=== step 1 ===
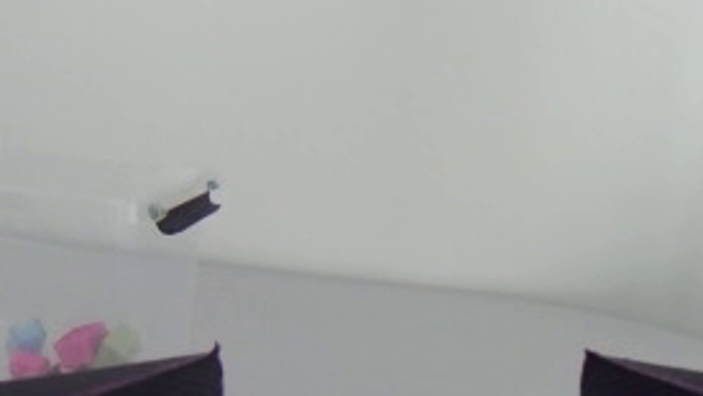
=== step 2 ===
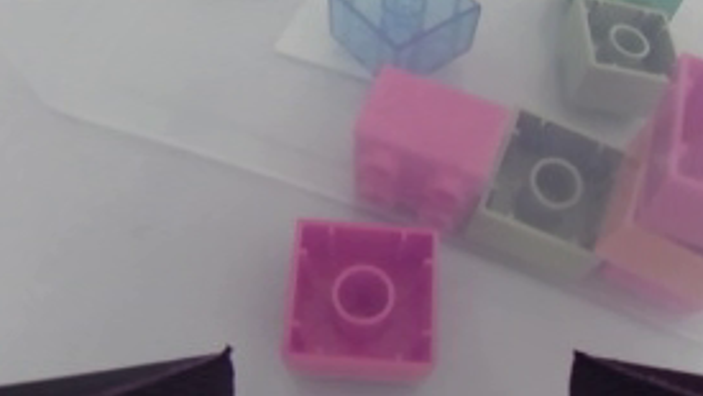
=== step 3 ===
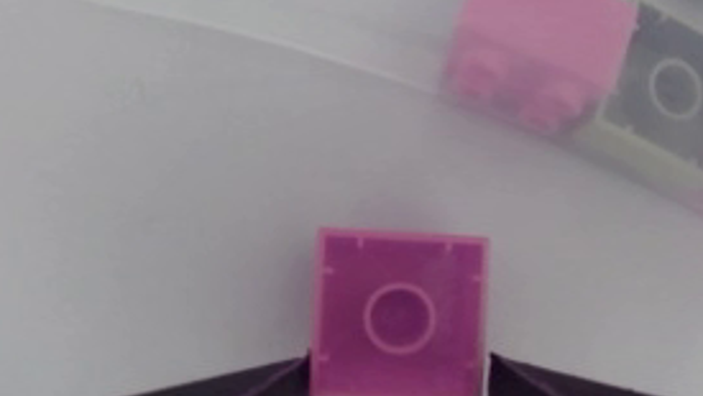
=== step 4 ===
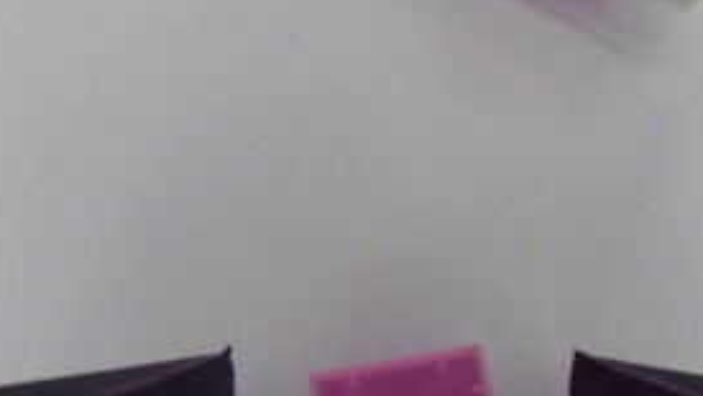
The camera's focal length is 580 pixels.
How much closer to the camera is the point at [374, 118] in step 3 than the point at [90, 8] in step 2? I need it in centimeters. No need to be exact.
6 cm
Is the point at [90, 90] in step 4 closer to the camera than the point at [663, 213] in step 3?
No
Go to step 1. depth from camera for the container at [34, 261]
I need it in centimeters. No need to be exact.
37 cm
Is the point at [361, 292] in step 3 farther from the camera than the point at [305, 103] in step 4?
No
